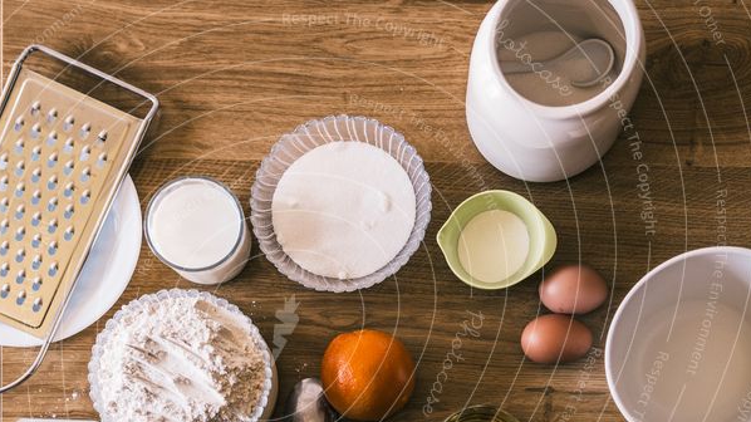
### What's the depth to the scalloped ceramic bowl at (256,412)? Answer in a sentence.
Measured from the camera, the scalloped ceramic bowl at (256,412) is 94.4 cm away.

### Let me know the depth of the spot at pixel (313,324). Answer in a sentence.
The photo places the spot at pixel (313,324) at a depth of 99.3 cm.

### From where this photo was taken, how far away is the bowl of flour at (181,377)? Answer in a sentence.
From the viewpoint of this photo, the bowl of flour at (181,377) is 91.6 cm away.

